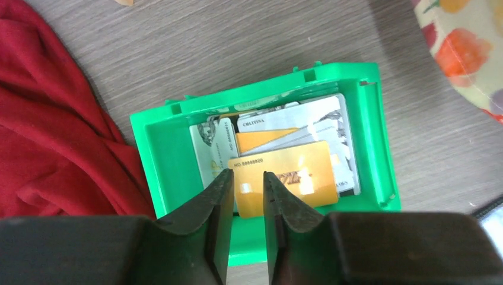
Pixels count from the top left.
Prompt: Along the direction of approach, how far does the orange-yellow credit card at <299, 163> lie ahead of the tips? Give it in cm.
Response: 4.2

Prompt: How far forward until the jaws are level with the whitish VIP card at <213, 138>? Give it in cm.
Response: 6.7

Prompt: Before grasping the whitish VIP card at <213, 138>, does the gripper need to go left? Yes or no?
Response: yes

Prompt: Within 4 cm, is the end effector aimed at the orange-yellow credit card at <299, 163>? Yes or no?
Response: no

